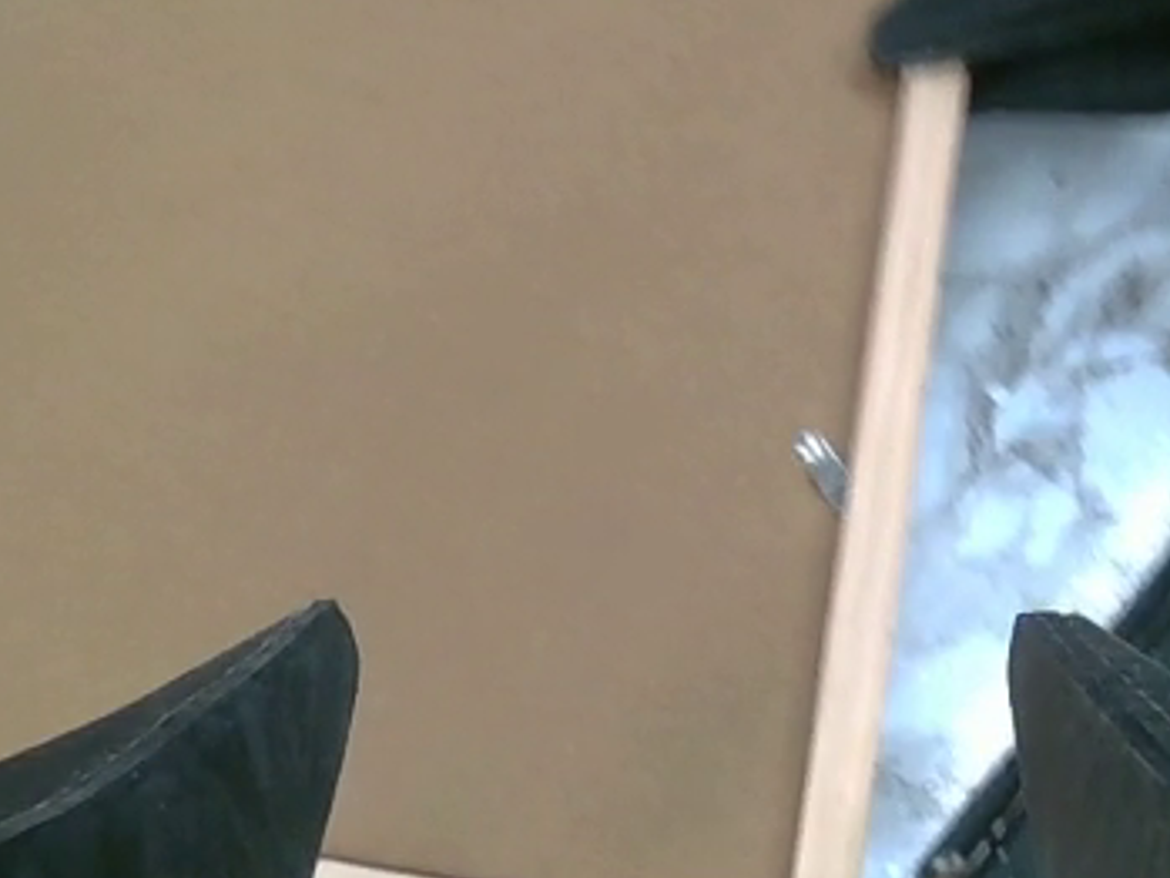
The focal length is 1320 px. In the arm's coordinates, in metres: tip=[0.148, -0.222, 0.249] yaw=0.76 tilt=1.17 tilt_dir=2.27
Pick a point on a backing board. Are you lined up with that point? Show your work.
Backing board: at (330, 155)
Spot straight below the gripper: (614, 768)
Offset right in the picture: about -0.085 m
Offset up in the picture: about 0.172 m
Picture right, in the arm's axes = (cos(yaw), sin(yaw)) = (cos(0.76), sin(0.76)) = (0.725, 0.689)
Picture up, in the arm's axes = (-sin(yaw), cos(yaw)) = (-0.689, 0.725)
Move = offset right * picture right + offset up * picture up = -0.085 * (0.725, 0.689) + 0.172 * (-0.689, 0.725) = (-0.180, 0.066) m
New position = tip + move = (0.148, -0.222) + (-0.180, 0.066) = (-0.032, -0.156) m
Length of the move = sqrt((-0.180)^2 + 0.066^2) = 0.192 m
Lined up (within 0.02 m)? 0.192 >= 0.02, so no
